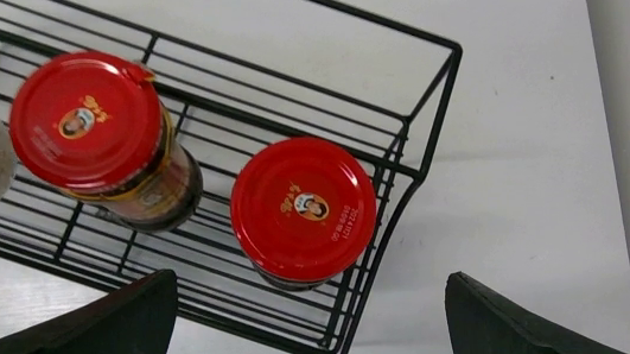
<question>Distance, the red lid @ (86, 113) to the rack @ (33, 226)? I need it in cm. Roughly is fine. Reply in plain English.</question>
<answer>The segment joining the red lid @ (86, 113) and the rack @ (33, 226) has a length of 32 centimetres.</answer>
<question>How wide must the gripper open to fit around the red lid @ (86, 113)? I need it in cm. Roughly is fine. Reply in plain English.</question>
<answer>The width of the red lid @ (86, 113) is 7 centimetres.</answer>
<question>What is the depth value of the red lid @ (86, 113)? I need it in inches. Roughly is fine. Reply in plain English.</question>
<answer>The camera is separated from the red lid @ (86, 113) by 8 inches.</answer>
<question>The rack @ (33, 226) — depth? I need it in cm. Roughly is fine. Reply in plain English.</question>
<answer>The depth of the rack @ (33, 226) is 46 centimetres.</answer>
